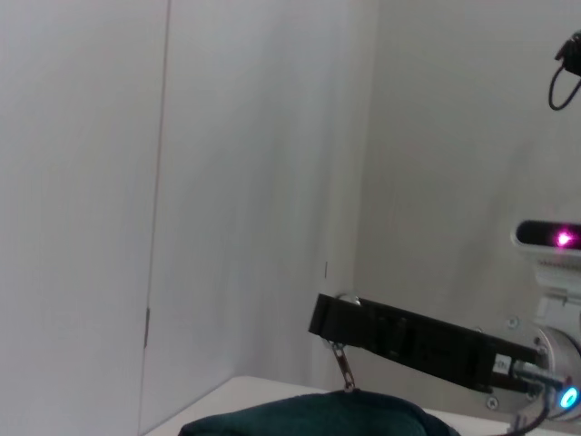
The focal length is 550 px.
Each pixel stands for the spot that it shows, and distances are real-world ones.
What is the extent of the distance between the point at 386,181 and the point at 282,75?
2.594ft

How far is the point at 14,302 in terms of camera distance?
42.8 centimetres

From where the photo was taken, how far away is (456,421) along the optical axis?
2.654 ft

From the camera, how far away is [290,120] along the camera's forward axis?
98.1cm

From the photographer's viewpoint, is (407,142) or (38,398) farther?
(407,142)

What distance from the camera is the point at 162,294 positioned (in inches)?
24.76

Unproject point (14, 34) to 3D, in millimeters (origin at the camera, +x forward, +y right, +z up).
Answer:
(402, -195, 134)

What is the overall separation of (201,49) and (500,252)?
3.783 ft

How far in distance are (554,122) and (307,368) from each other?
940mm

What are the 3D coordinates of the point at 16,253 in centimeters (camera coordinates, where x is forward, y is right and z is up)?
(42.5, -20.4, -2.5)

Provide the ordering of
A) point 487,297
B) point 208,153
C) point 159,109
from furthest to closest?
1. point 487,297
2. point 208,153
3. point 159,109

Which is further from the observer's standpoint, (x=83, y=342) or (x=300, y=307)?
(x=300, y=307)

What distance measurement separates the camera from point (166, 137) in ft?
1.99

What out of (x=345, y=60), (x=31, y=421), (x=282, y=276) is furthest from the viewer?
(x=345, y=60)

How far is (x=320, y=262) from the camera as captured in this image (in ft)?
4.13

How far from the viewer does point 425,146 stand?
1.61 m

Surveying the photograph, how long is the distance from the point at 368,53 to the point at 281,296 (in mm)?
836

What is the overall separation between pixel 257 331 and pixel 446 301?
820 mm

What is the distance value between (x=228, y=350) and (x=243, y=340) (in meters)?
0.06

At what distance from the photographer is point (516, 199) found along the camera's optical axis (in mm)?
1527

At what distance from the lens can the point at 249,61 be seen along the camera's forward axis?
792 millimetres

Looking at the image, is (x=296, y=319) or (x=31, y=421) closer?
(x=31, y=421)

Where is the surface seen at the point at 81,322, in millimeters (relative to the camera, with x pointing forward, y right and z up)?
(504, -184, -92)
